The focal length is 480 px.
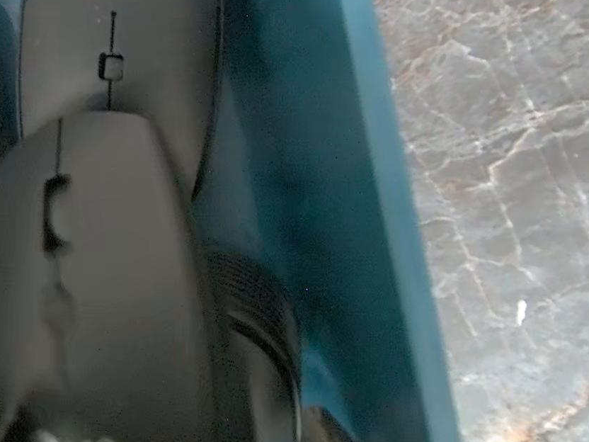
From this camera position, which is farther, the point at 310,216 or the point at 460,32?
the point at 460,32

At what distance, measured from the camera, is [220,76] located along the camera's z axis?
0.126 meters

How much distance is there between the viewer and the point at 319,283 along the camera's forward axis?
0.446 feet

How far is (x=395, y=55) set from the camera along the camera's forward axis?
0.522 ft

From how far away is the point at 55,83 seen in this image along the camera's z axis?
0.109m

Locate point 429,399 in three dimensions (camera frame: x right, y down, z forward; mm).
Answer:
(20, 27, 93)

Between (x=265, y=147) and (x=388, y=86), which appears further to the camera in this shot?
(x=265, y=147)

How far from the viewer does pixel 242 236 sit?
0.483ft

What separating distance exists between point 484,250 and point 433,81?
50 mm

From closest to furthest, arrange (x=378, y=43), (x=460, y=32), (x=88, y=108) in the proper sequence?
(x=378, y=43)
(x=88, y=108)
(x=460, y=32)

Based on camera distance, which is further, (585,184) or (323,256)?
(585,184)

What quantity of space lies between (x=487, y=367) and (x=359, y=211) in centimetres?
9.1

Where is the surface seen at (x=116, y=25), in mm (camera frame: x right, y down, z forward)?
(-44, -46, 109)

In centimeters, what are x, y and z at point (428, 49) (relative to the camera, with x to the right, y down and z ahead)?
(3.9, -5.0, 16.1)

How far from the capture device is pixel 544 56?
6.62 inches

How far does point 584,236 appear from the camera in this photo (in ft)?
0.569

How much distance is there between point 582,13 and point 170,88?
0.424ft

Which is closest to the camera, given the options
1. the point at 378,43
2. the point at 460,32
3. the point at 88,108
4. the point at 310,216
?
the point at 378,43

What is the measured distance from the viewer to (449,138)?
164 millimetres

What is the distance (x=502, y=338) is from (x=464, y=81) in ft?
0.236

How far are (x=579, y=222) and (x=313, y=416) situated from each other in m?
0.114

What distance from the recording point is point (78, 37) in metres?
0.108

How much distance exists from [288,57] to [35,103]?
2.62 inches
